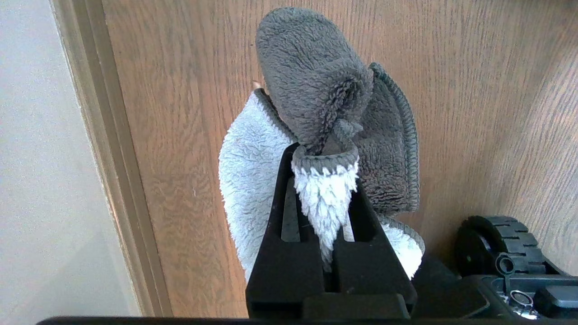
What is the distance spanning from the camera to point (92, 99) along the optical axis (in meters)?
0.38

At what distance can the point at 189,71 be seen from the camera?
0.43 meters

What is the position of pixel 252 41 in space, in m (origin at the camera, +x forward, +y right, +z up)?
(0.414, -0.051, 0.179)

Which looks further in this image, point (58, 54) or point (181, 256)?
point (181, 256)

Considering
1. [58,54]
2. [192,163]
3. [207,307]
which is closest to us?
[58,54]

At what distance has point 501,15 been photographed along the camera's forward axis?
401 mm

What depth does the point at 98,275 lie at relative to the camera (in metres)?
0.43

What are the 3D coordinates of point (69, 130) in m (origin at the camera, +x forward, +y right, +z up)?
(0.360, -0.268, 0.046)

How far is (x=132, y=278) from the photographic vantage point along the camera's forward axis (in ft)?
1.65

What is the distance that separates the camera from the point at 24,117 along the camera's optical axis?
299mm

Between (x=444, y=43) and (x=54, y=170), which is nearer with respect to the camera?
(x=54, y=170)

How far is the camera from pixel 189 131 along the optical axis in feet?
1.53

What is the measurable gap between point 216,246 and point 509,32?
585mm

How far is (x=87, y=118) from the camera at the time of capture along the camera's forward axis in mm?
382

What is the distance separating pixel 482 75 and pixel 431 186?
0.627 feet

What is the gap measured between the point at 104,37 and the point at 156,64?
0.07 metres

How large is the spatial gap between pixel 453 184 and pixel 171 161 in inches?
19.03
